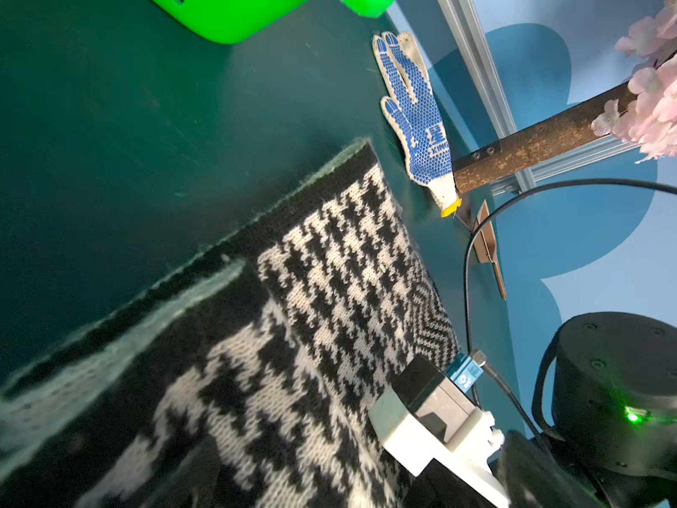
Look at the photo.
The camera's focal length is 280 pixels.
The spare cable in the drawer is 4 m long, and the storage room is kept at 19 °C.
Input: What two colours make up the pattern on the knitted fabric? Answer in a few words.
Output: Black and white
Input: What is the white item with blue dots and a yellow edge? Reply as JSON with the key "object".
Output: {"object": "glove"}
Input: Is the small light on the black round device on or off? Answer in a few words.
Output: On, glowing green
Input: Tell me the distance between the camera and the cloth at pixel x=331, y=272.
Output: It's roughly 18.1 centimeters from the lens.
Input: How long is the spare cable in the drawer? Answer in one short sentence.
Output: The spare cable is 4 m long.
